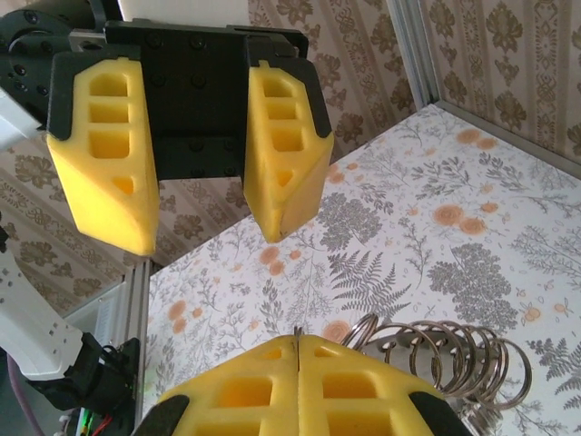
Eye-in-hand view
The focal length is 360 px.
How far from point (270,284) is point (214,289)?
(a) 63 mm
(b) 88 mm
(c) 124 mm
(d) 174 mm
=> c
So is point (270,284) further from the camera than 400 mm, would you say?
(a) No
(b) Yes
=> b
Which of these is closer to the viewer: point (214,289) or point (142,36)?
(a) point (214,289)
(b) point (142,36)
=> b
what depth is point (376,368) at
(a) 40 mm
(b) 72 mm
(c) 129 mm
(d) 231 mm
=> b
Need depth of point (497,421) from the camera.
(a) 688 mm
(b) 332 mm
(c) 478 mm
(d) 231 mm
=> b
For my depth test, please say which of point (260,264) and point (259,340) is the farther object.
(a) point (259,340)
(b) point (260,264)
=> b
